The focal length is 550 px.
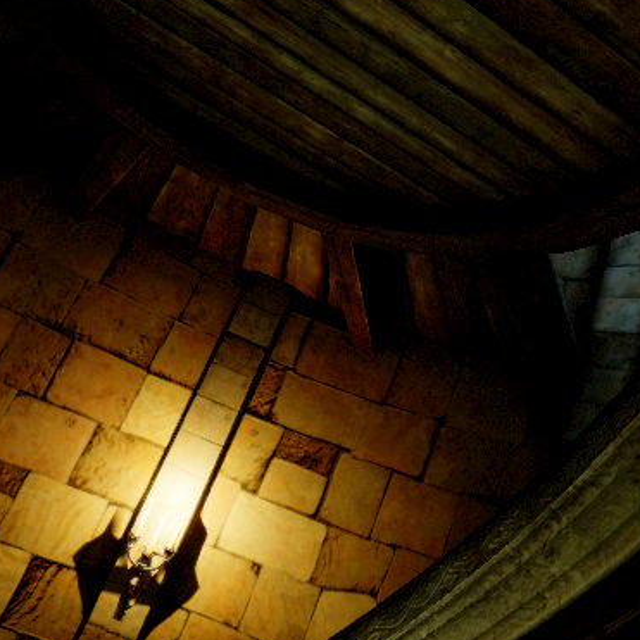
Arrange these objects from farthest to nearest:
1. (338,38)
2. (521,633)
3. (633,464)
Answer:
1. (338,38)
2. (521,633)
3. (633,464)

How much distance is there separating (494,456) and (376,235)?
2.83 metres

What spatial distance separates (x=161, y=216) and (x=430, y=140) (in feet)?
12.3

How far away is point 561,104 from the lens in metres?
2.30

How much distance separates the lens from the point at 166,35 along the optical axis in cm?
289

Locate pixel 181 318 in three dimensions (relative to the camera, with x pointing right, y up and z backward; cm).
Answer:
(-147, 1, -597)

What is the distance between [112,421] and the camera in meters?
5.55

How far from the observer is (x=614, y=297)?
17.0 ft

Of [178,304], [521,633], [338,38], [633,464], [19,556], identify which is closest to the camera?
[633,464]

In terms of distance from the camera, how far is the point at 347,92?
8.97 ft

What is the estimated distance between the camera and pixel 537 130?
247cm

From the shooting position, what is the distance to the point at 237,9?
2.55 m

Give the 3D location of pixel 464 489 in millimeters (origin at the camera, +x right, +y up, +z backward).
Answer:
(1378, -1613, -5148)

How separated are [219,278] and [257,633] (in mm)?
3590

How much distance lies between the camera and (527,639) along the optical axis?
2.30 metres

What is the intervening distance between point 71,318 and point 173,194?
162cm

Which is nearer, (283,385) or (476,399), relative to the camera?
(476,399)

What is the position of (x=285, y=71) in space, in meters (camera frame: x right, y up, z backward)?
(-0.17, 1.23, -2.78)

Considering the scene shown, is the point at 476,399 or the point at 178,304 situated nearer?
the point at 476,399

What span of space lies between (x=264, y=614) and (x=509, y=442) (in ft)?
9.30

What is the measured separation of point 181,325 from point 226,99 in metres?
3.22

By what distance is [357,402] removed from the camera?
5.83m
